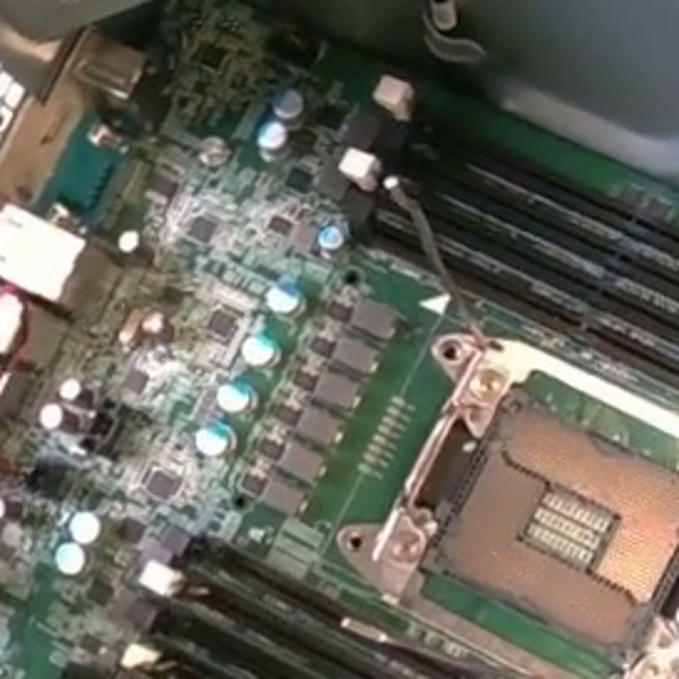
> Is the bare processor socket small enough across to fit a 100mm opening? (Y/N)
Y
> What's the range from the camera to the bare processor socket, in mm?
253
